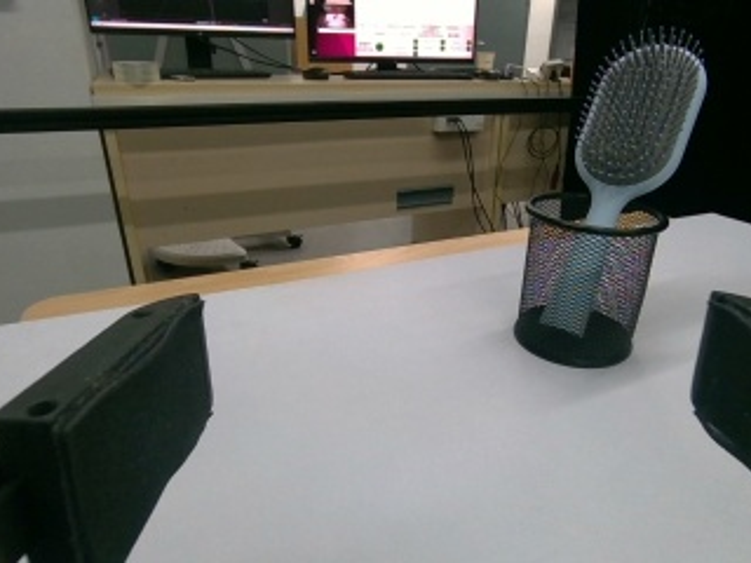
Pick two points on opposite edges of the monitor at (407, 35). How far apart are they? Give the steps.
True size ≈ 59.2 cm
Edge pixels: (308, 35), (475, 35)
Size in the image = 475 - 308 = 167 px
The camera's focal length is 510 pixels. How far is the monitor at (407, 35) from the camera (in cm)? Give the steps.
Distance from the camera = focal length × true size / size in the image = 510 × 59.2 / 167 = 180.8 cm
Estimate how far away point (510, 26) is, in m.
3.012
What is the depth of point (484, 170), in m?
1.705
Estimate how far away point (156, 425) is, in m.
0.074
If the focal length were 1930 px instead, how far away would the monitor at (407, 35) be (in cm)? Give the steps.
Distance from the camera = focal length × true size / size in the image = 1930 × 59.2 / 167 = 684.2 cm
